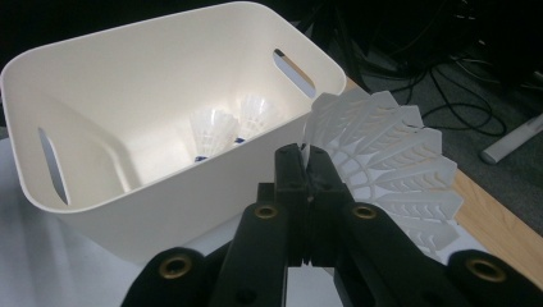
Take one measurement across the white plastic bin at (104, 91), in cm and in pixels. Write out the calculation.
Actual size ≈ 22.2 cm
Edge pixels: (155, 19), (208, 229)
Apparent size = √((208 − 155)² + (229 − 19)²) = 217 px
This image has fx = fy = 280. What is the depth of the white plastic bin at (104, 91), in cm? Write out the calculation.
Depth = focal length × actual size ÷ apparent size = 280 × 22.2 ÷ 217 = 28.6 cm
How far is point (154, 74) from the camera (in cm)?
32.5
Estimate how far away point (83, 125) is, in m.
0.313
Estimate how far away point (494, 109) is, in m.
1.437
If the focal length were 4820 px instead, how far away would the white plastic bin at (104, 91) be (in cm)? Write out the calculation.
Depth = focal length × actual size ÷ apparent size = 4820 × 22.2 ÷ 217 = 493.1 cm
